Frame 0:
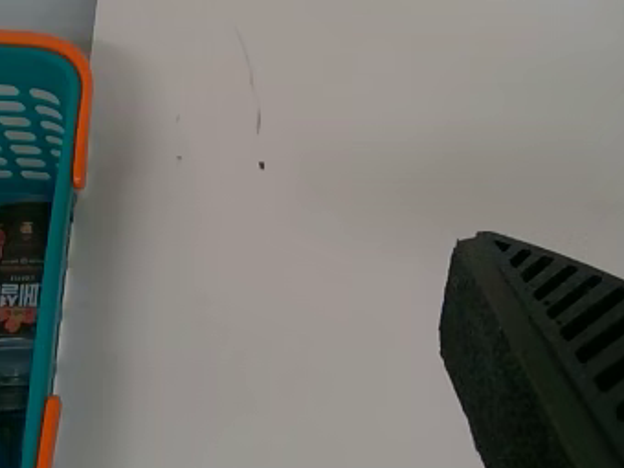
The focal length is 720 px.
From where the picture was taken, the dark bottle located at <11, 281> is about 51.9 centimeters away.
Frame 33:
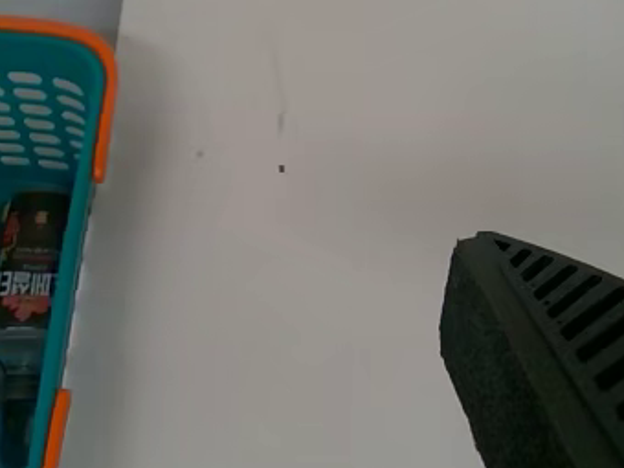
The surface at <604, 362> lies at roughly 8.7 centimeters from the camera.
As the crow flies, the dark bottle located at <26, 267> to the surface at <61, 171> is 11.3 centimeters.
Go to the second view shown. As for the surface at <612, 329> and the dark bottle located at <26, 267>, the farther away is the dark bottle located at <26, 267>.
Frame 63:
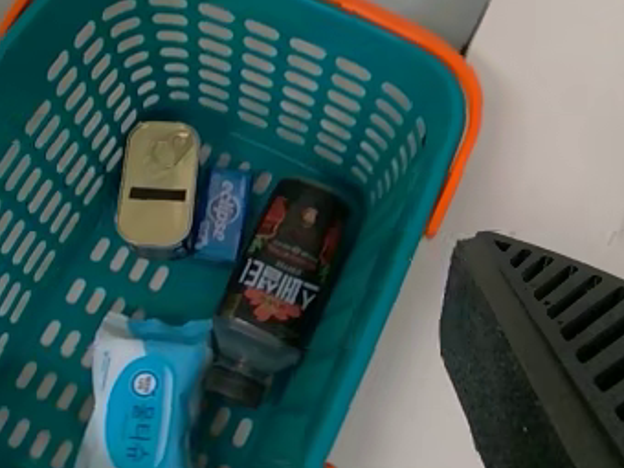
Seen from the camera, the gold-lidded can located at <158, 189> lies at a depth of 53.0 centimeters.
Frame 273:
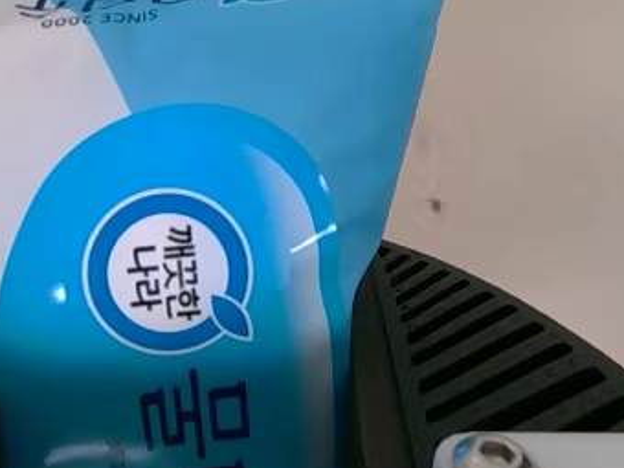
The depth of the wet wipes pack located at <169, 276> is 8.9 centimeters.
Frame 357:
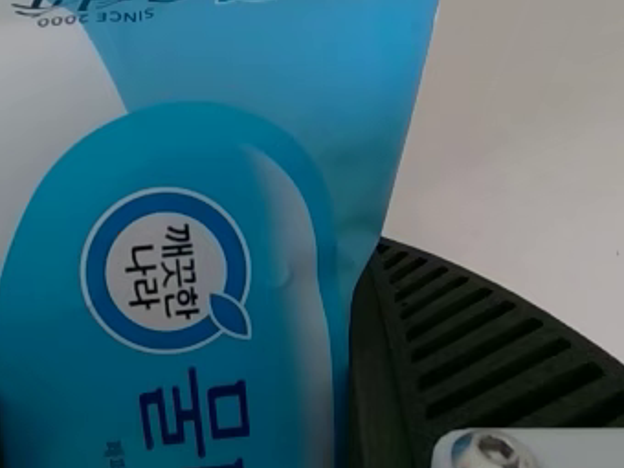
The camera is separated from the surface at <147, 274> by 8.8 centimeters.
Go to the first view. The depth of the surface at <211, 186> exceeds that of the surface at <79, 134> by 7.2 centimeters.
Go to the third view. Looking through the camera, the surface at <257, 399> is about 49.3 centimeters away.
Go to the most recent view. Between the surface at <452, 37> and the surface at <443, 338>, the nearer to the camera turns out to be the surface at <443, 338>.
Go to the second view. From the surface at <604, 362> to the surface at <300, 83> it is 46.3 centimeters.
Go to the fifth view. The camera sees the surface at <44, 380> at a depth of 8.8 centimeters.
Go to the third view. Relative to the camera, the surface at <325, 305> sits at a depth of 51.4 centimeters.
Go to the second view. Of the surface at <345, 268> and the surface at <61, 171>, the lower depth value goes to the surface at <345, 268>.
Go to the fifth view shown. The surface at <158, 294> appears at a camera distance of 8.8 centimeters.
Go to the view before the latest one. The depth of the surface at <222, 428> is 9.3 centimeters.
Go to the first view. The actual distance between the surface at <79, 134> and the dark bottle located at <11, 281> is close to 16.2 centimeters.
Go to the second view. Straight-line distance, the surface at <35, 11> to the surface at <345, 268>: 41.5 centimeters.
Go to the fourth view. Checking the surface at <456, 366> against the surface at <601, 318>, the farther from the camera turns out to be the surface at <601, 318>.
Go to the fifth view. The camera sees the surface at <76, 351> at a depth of 8.8 centimeters.
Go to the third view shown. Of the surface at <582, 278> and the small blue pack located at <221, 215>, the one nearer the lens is the surface at <582, 278>.
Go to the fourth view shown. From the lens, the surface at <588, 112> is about 36.7 centimeters away.
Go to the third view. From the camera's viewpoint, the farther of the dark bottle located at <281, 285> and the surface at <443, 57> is the dark bottle located at <281, 285>.
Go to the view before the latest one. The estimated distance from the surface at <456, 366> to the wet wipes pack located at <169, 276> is 3.7 centimeters.
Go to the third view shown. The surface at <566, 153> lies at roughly 46.8 centimeters from the camera.
